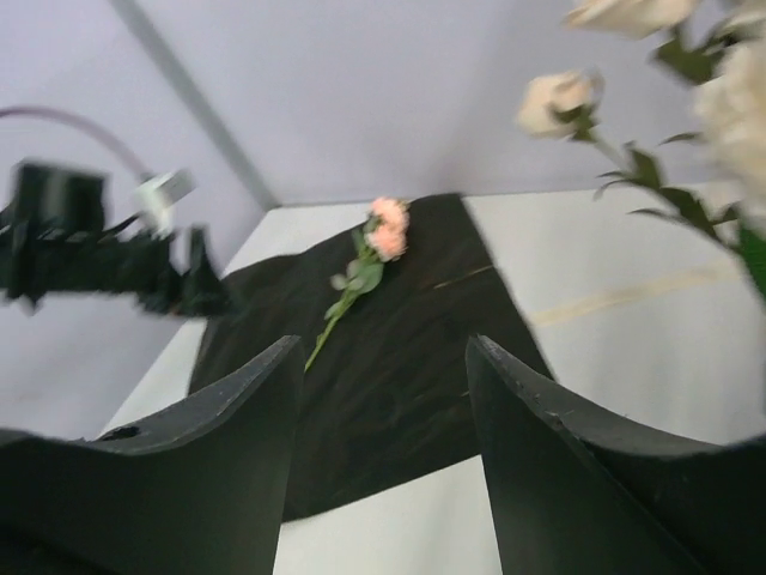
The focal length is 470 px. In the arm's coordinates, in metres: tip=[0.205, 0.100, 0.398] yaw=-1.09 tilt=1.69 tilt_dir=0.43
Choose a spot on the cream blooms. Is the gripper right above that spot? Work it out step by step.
Cream blooms: pixel (554, 98)
Where the gripper would land: below the picture
Error right in the picture ≈ 0.095 m
Error up in the picture ≈ 0.185 m
Picture right, in the arm's axes = (cos(yaw), sin(yaw)) = (cos(-1.09), sin(-1.09)) = (0.462, -0.887)
Picture up, in the arm's axes = (-sin(yaw), cos(yaw)) = (0.887, 0.462)
Move = error right · picture right + error up · picture up = 0.095 · (0.462, -0.887) + 0.185 · (0.887, 0.462) = (0.208, 0.001) m
New position = tip + move = (0.205, 0.100) + (0.208, 0.001) = (0.413, 0.101) m
Distance to move = √(0.208² + 0.001²) = 0.208 m
Lined up (within 0.02 m)? 0.208 ≥ 0.02, so no
